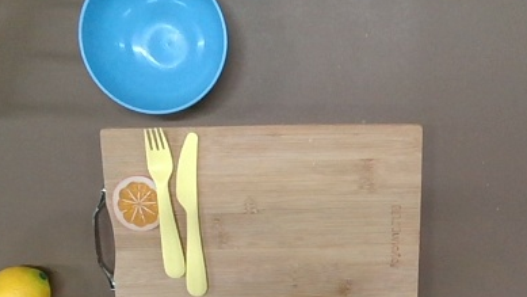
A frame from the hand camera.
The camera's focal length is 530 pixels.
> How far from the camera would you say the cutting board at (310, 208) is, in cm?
~55.2 cm
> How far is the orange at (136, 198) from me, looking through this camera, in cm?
~54.2 cm
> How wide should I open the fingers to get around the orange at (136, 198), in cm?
~4.5 cm
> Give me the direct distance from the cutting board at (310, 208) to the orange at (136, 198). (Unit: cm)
~18.1 cm
